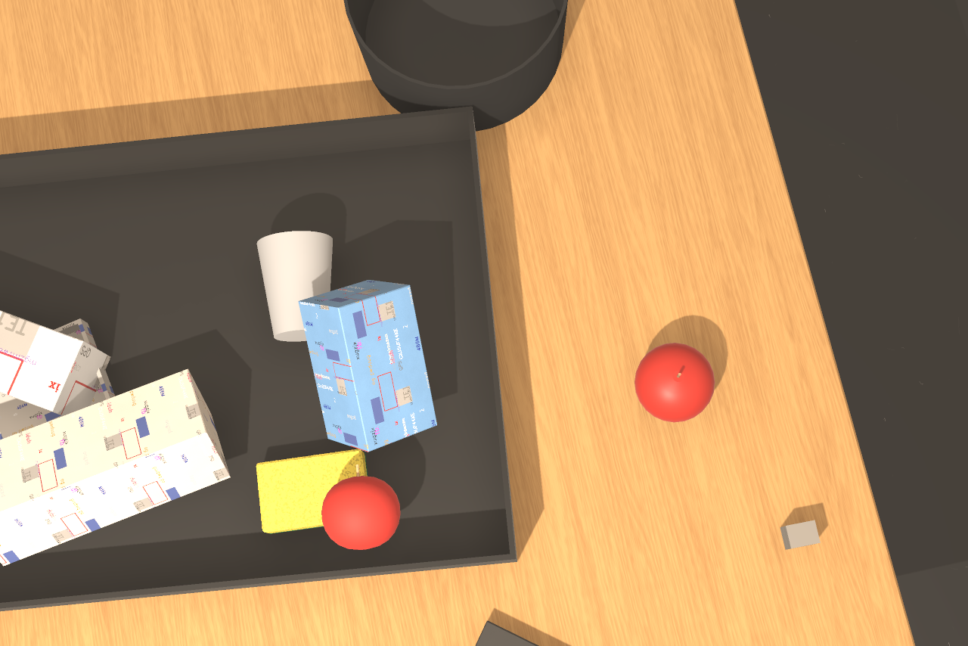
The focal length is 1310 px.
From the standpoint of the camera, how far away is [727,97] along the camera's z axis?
1245 millimetres

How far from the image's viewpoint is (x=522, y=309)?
1.210m

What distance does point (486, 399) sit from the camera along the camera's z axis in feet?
3.907

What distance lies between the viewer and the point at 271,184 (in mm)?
1242

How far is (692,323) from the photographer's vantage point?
1.201m

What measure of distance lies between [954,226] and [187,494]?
1.476m

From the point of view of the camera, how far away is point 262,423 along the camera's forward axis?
3.919ft

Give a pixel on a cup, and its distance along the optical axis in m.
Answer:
[293,277], 1.156 m

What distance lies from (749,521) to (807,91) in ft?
4.122

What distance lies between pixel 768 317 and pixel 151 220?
58.2 centimetres

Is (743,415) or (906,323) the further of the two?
(906,323)

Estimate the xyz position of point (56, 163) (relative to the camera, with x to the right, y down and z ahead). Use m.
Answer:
(-0.392, -0.146, 1.205)

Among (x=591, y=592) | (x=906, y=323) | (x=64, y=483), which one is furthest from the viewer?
(x=906, y=323)

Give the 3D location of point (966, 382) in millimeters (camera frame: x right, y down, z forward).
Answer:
(780, 96, 2123)

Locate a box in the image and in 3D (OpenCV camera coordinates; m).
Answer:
[368,364], at (-0.096, 0.034, 1.089)

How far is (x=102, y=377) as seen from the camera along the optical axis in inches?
46.79

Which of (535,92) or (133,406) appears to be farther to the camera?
(535,92)

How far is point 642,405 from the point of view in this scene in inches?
45.57

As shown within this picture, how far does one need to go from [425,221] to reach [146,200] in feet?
0.872
